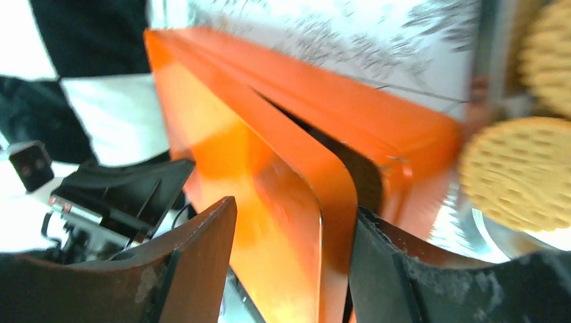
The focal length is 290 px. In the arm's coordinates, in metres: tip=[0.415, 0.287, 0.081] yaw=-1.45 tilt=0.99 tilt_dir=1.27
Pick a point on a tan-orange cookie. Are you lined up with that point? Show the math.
Tan-orange cookie: pixel (516, 155)
Spot straight below the gripper: (286, 200)
Gap right in the picture ~ 0.071 m
Gap up in the picture ~ 0.040 m
Picture right, in the arm's axes = (cos(yaw), sin(yaw)) = (cos(-1.45), sin(-1.45)) = (0.121, -0.993)
Picture up, in the arm's axes = (-sin(yaw), cos(yaw)) = (0.993, 0.121)
Move = gap right * picture right + gap up * picture up = 0.071 * (0.121, -0.993) + 0.040 * (0.993, 0.121) = (0.048, -0.066) m
New position = tip + move = (0.415, 0.287) + (0.048, -0.066) = (0.463, 0.221) m
Length of the move = sqrt(0.048**2 + (-0.066)**2) = 0.082 m
Lined up (within 0.02 m)? 0.082 >= 0.02, so no
